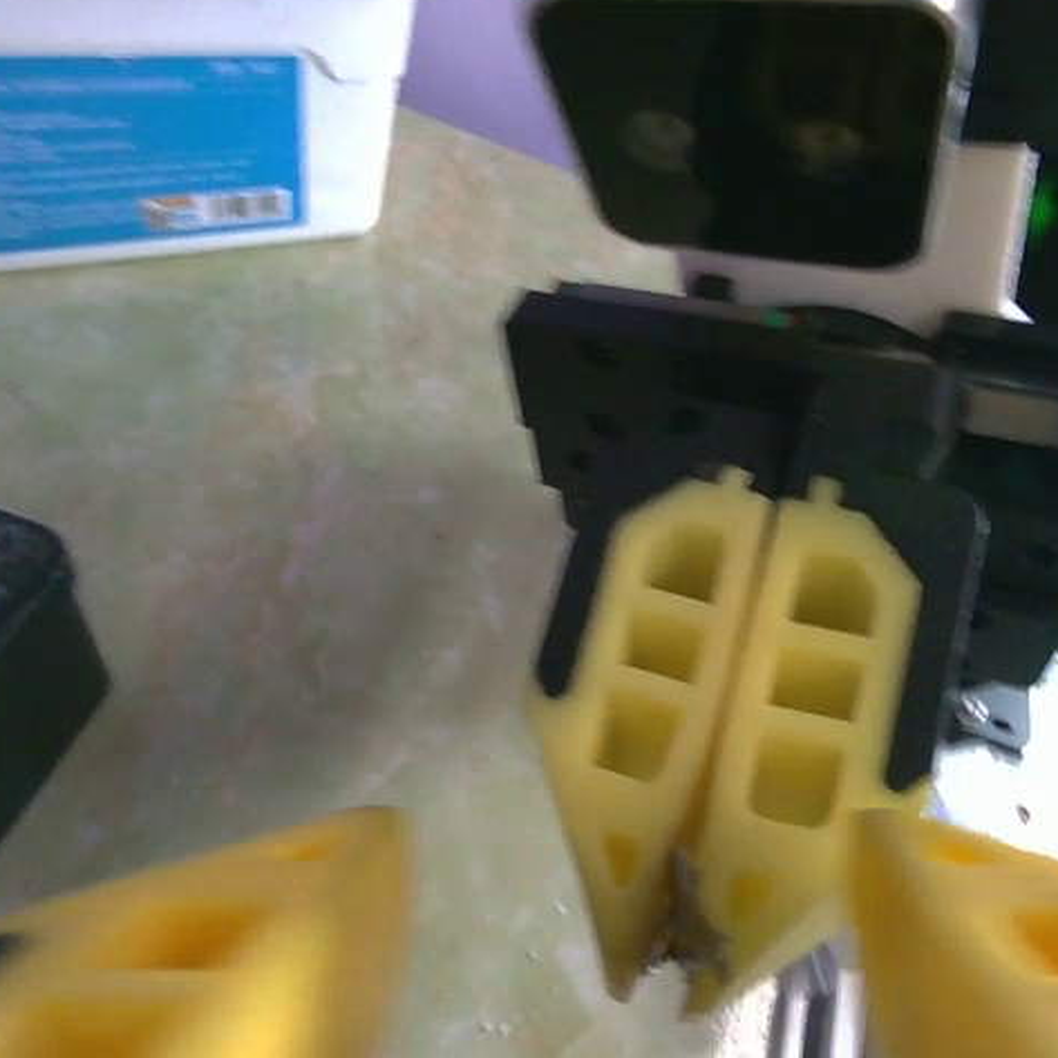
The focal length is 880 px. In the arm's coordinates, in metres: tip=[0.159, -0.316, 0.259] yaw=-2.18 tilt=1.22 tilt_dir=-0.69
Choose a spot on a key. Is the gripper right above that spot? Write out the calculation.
Key: at (687, 924)
Going straight down, the gripper lands at: (599, 841)
Gap right in the image ≈ 0.011 m
Gap up in the image ≈ -0.008 m
Image right, in the arm's axes = (cos(yaw), sin(yaw)) = (cos(-2.18), sin(-2.18)) = (-0.572, -0.820)
Image up, in the arm's axes = (-sin(yaw), cos(yaw)) = (0.820, -0.572)
Move = gap right × image right + gap up × image up = 0.011 × (-0.572, -0.820) + (-0.008) × (0.820, -0.572) = (-0.013, -0.004) m
Goal = tip + move = (0.159, -0.316) + (-0.013, -0.004) = (0.146, -0.320) m
Length of the move = √((-0.013)² + (-0.004)²) = 0.014 m
Lined up (within 0.02 m)? 0.014 < 0.02, so yes
